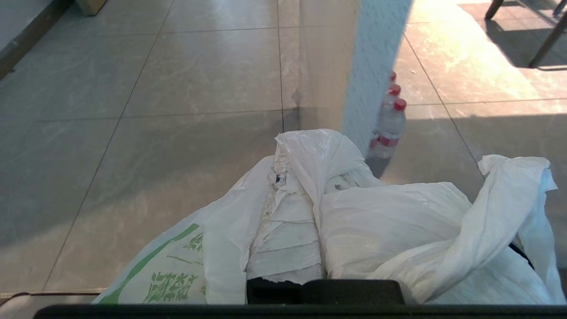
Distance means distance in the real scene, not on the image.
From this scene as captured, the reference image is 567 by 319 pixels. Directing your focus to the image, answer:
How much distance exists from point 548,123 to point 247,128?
3.497ft

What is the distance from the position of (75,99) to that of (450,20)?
1769 mm

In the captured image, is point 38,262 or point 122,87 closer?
point 38,262

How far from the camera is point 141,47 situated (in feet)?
4.43

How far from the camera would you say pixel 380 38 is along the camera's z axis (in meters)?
0.22

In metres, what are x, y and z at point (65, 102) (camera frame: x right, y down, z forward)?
(-0.859, -0.234, 1.116)

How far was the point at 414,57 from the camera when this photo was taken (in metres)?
1.25

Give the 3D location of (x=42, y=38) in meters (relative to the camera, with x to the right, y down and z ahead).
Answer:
(-1.192, -0.609, 1.401)

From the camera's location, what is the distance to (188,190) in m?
0.86

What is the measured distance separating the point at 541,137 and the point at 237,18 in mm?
1419

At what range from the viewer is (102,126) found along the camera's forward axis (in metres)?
1.03

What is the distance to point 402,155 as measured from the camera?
3.024 ft

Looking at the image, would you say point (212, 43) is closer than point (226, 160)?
No

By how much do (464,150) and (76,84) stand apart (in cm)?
150.2

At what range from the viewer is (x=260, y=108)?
3.514ft

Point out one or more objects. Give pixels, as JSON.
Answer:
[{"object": "trash bag", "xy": [398, 217]}]

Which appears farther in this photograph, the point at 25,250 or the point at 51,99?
the point at 51,99

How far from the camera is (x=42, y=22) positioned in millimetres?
1428
